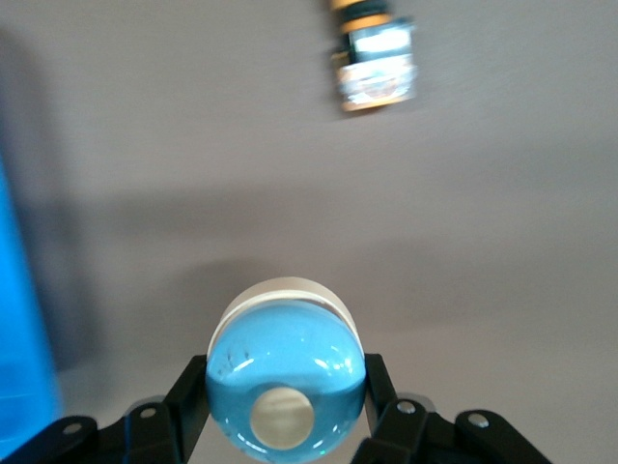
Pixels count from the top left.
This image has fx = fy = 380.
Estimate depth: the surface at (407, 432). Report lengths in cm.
I'd say 10.0 centimeters.
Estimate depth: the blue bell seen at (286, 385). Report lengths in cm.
I'd say 11.7 centimeters.
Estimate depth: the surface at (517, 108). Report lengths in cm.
I'd say 23.5 centimeters.
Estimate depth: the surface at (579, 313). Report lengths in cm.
I'd say 27.3 centimeters.
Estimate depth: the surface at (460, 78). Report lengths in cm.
I'd say 22.9 centimeters.
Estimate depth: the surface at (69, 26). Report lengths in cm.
I'd say 20.7 centimeters.
